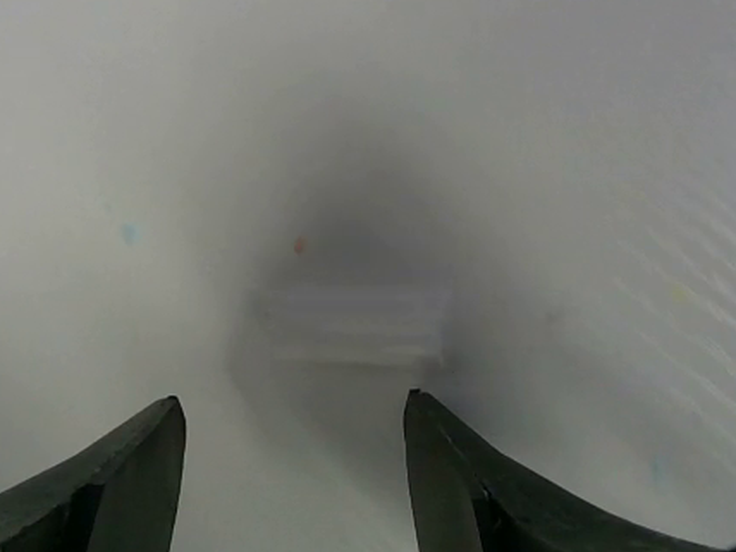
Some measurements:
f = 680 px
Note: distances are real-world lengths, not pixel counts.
* **d(the spot at (95, 55), the spot at (203, 243)):** 55 millimeters
* **d(the spot at (152, 415), the spot at (532, 303)):** 78 millimeters
* **d(the spot at (23, 504), the spot at (489, 119)):** 107 millimeters
* **the spot at (23, 504) or the spot at (489, 119) farther away:** the spot at (489, 119)
* **deeper object, the spot at (203, 243) vs the spot at (681, 451):** the spot at (203, 243)
